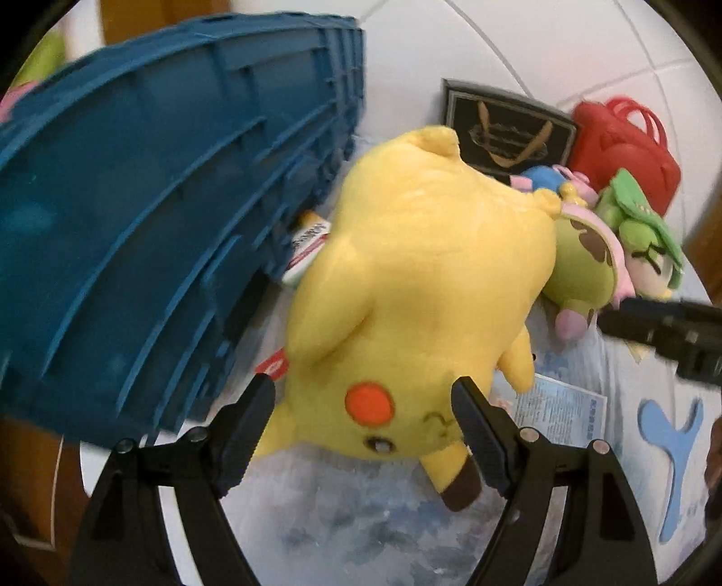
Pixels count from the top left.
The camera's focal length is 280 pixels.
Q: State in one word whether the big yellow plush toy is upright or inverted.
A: Inverted
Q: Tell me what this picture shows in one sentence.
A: A black two-fingered gripper is positioned around an upside-down yellow plush toy on a pale marbled surface, with a large blue plastic container on the left and other plush toys, a red bag and a black bag behind.
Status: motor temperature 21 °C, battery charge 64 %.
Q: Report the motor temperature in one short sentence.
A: The motor temperature is 21 °C.
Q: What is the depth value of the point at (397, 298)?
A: about 0.122 meters
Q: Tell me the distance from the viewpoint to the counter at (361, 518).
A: about 0.198 meters
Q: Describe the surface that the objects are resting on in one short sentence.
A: The objects rest on a pale surface with grey-blue marbled patches.
